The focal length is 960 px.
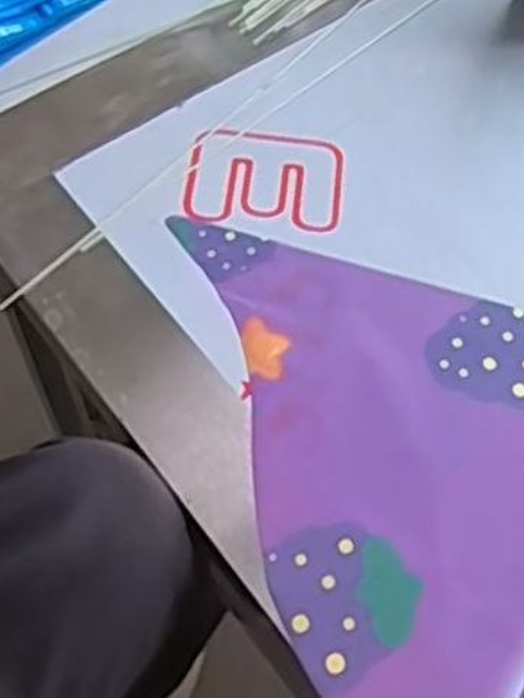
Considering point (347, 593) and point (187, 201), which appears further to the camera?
point (187, 201)

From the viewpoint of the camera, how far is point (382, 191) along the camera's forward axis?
1.866 ft

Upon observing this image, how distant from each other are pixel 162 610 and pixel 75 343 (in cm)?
14.5

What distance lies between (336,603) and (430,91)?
0.330m

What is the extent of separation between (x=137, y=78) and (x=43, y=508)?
29.7cm

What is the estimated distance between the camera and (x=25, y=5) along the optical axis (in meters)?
0.628

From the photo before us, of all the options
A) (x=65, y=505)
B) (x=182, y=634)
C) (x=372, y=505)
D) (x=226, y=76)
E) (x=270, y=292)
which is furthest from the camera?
(x=182, y=634)

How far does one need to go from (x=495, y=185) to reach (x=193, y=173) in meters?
0.185

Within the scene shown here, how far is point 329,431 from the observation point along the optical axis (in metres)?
0.498

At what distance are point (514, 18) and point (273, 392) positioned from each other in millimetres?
333

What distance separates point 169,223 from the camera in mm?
558

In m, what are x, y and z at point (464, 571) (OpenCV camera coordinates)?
(0.097, 0.105, 0.465)

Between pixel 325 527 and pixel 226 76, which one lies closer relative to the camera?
pixel 325 527

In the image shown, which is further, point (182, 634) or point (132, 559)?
point (182, 634)

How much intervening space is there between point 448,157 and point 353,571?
26.3 cm

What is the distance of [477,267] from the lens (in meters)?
0.542

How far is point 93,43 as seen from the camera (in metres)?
0.624

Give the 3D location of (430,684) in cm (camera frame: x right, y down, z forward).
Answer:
(7.6, 14.9, 44.3)

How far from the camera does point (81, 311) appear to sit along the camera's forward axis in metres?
0.527

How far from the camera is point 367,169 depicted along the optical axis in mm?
576

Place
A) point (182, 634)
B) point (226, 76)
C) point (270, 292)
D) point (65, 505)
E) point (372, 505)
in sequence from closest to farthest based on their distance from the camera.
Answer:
1. point (65, 505)
2. point (372, 505)
3. point (270, 292)
4. point (226, 76)
5. point (182, 634)

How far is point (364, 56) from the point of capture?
0.624 metres

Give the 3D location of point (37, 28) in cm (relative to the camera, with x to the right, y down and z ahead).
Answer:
(-14.9, -21.2, 62.4)
